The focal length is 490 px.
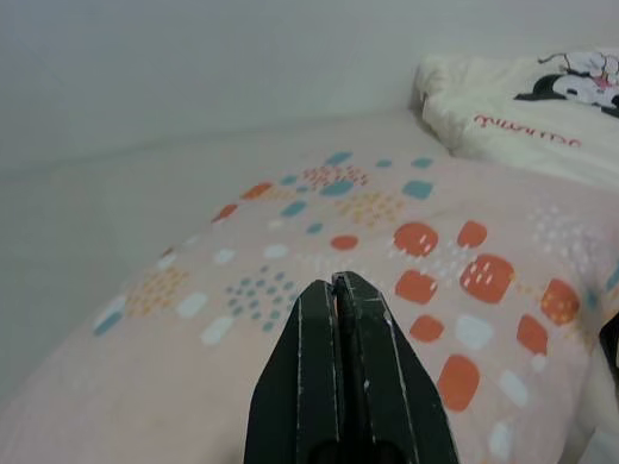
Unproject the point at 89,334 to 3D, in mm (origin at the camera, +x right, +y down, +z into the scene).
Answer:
(-171, 80, 375)

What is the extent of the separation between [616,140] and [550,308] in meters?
0.468

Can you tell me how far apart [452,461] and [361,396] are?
0.048 ft

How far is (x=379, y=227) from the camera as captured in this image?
0.397 meters

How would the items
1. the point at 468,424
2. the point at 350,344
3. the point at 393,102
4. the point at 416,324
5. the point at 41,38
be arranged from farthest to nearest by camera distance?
the point at 393,102
the point at 41,38
the point at 416,324
the point at 468,424
the point at 350,344

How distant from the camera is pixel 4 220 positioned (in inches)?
31.45

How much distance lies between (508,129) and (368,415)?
73.5 centimetres

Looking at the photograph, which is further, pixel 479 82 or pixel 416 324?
pixel 479 82

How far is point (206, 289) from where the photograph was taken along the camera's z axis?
0.373m

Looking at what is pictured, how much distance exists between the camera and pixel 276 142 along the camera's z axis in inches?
33.92

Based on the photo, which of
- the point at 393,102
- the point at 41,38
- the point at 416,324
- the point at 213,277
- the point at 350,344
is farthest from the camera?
the point at 393,102

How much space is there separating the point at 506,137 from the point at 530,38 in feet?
0.929

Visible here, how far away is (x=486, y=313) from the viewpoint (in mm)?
343

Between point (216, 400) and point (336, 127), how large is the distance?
0.654m

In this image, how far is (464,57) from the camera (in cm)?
86.6

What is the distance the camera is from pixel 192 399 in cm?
30.4

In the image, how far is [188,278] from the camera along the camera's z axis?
15.28 inches

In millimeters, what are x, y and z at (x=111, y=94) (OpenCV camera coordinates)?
(-332, -230, 816)

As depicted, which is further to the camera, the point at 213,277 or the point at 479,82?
the point at 479,82

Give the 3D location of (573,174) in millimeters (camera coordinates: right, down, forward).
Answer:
(337, -74, 634)

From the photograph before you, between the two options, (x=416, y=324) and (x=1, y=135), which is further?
(x=1, y=135)

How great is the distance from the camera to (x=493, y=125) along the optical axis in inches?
28.80

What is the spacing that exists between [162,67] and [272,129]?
0.211 m
